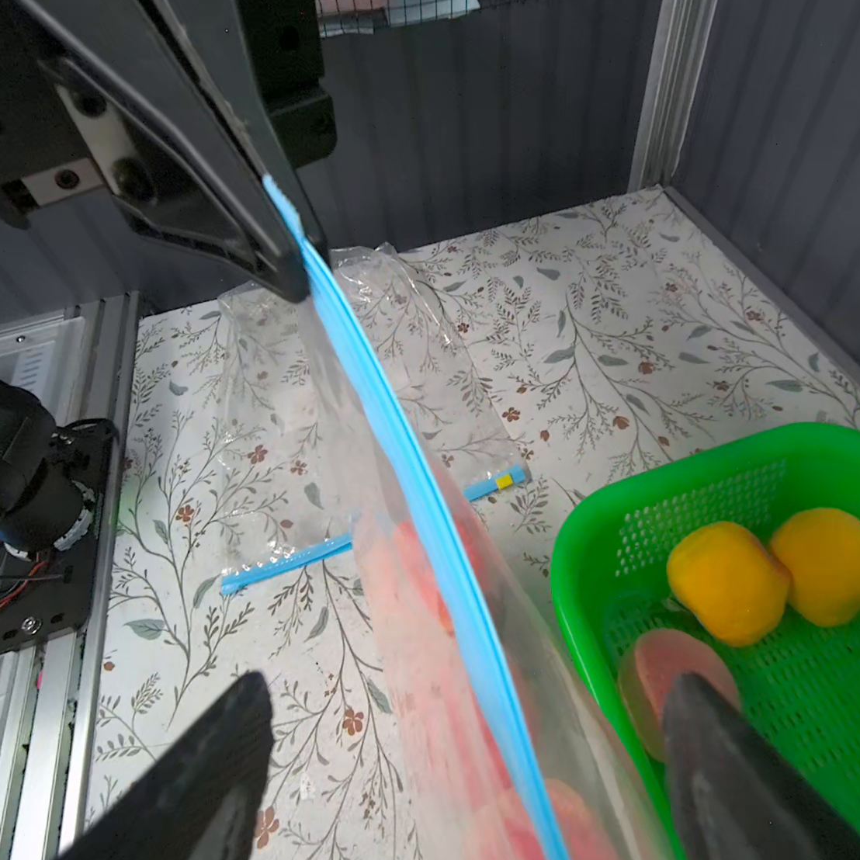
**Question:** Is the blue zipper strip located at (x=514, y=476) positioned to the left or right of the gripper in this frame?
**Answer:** That's right.

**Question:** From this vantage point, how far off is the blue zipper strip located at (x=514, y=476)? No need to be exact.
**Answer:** 0.48 meters.

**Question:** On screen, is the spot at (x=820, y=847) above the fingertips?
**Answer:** No.

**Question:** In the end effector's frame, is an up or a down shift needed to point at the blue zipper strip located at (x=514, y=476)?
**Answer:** Go down.

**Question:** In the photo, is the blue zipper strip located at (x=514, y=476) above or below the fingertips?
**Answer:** In the photo, the blue zipper strip located at (x=514, y=476) is above the fingertips.

